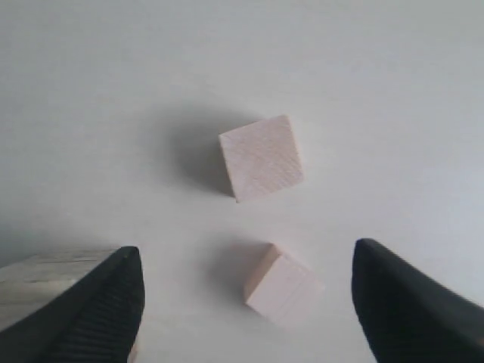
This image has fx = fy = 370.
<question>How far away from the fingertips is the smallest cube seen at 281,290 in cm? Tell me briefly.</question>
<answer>14.6 centimeters, roughly.</answer>
